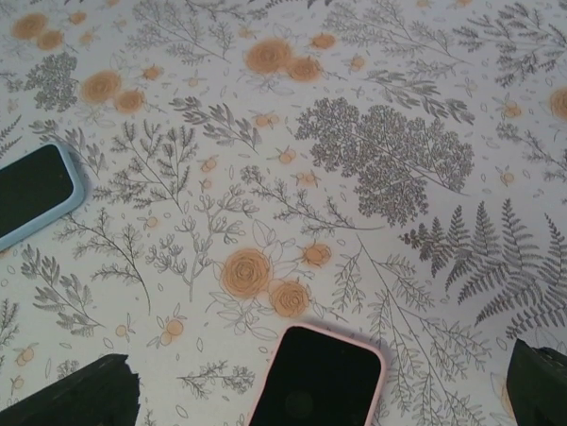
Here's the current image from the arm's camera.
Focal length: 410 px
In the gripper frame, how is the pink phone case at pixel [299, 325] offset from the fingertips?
22 millimetres to the left, 109 millimetres down, 154 millimetres forward
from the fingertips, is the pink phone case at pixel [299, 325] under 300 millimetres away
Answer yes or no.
Yes
